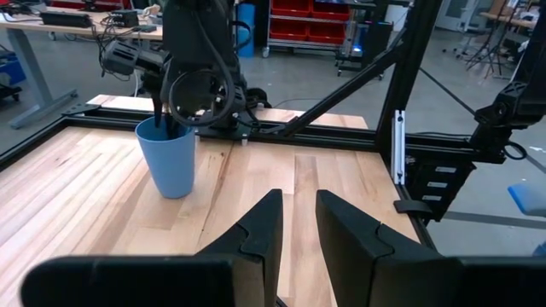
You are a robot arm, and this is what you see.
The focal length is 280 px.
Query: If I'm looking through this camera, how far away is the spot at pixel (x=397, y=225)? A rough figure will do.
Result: Approximately 0.45 metres.
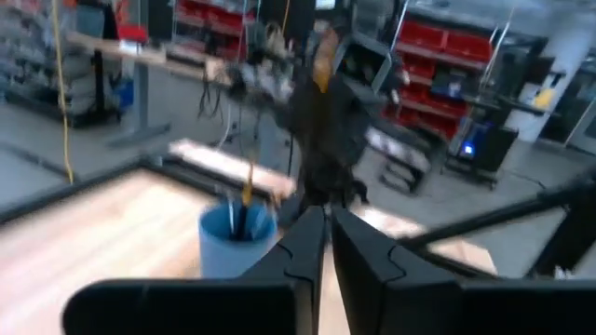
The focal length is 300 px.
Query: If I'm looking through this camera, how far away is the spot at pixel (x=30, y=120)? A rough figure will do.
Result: Approximately 2.50 metres.
